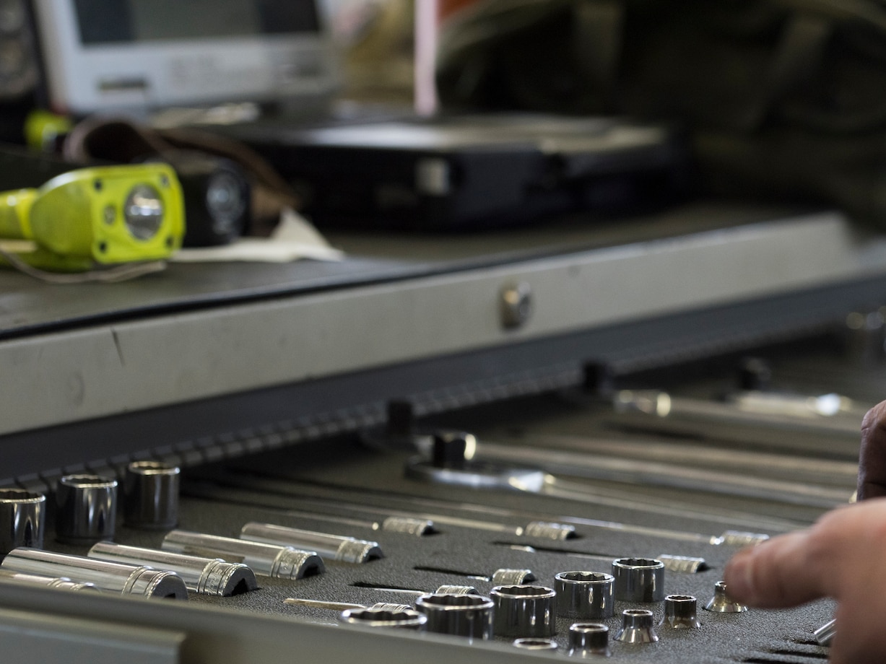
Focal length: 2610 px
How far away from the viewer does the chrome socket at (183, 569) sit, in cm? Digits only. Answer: 101.7
